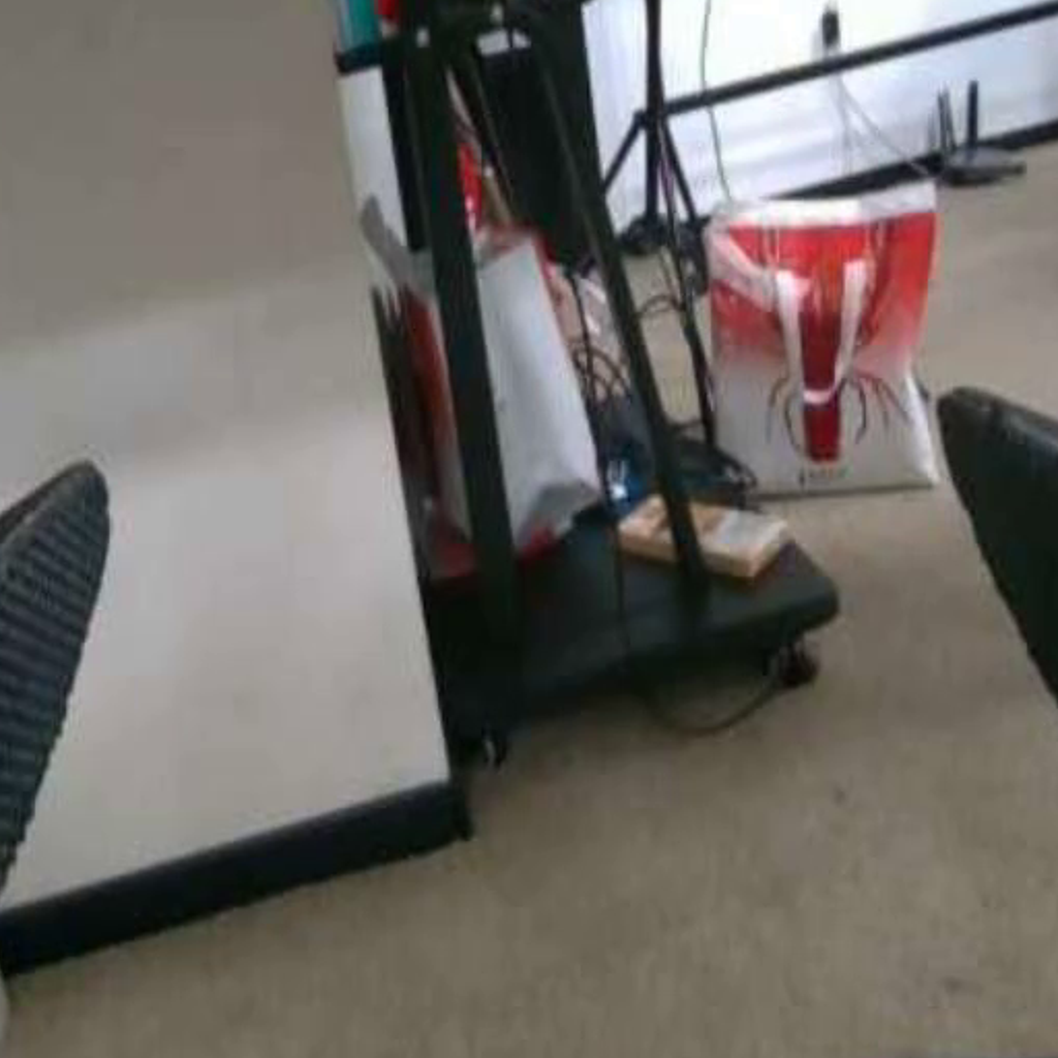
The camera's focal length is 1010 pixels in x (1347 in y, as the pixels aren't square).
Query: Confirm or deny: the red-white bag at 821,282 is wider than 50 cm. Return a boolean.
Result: False
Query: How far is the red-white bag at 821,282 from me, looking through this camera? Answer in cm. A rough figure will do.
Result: 134 cm from the camera.
